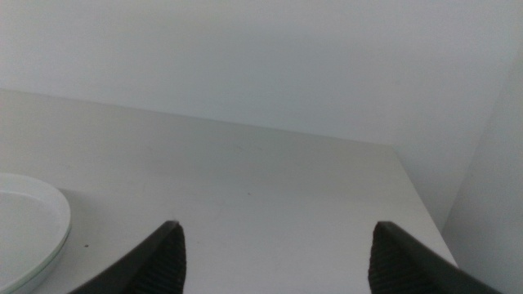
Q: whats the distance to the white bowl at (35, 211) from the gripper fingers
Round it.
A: 14 inches
